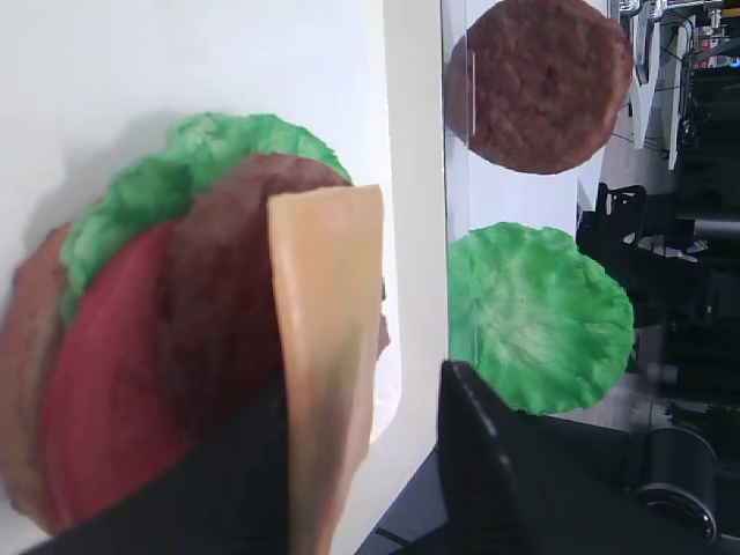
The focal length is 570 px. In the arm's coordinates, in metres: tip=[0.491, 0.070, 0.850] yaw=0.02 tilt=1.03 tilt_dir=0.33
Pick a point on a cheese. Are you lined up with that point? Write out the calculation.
Cheese: pixel (328, 335)
Where the gripper would land if it went straight down: (347, 376)
Gap right in the image: about -0.007 m
Gap up in the image: about 0.010 m
Image right, in the arm's axes = (cos(yaw), sin(yaw)) = (cos(0.02), sin(0.02)) = (1.000, 0.020)
Image up, in the arm's axes = (-sin(yaw), cos(yaw)) = (-0.020, 1.000)
Move = gap right * image right + gap up * image up = -0.007 * (1.000, 0.020) + 0.010 * (-0.020, 1.000) = (-0.007, 0.010) m
New position = tip + move = (0.491, 0.070) + (-0.007, 0.010) = (0.484, 0.080) m
Length of the move = sqrt((-0.007)^2 + 0.010^2) = 0.012 m
Lined up (within 0.02 m)? 0.012 < 0.02, so yes
